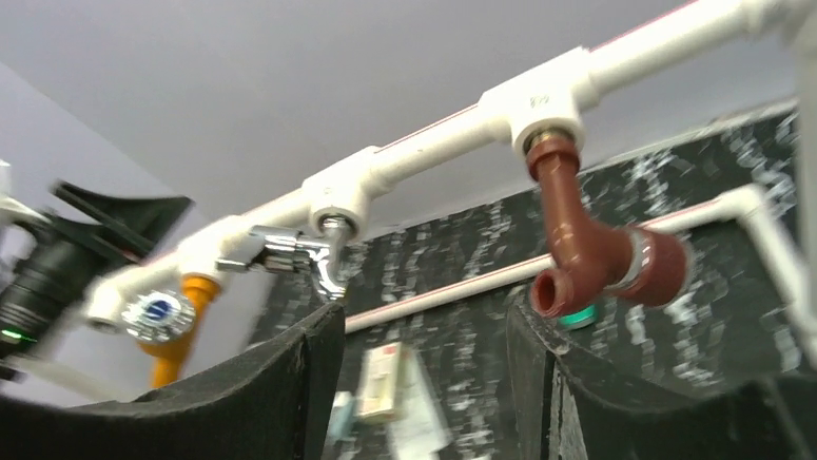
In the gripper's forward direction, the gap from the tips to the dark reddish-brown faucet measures 4 centimeters.
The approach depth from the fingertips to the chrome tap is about 10 centimeters.
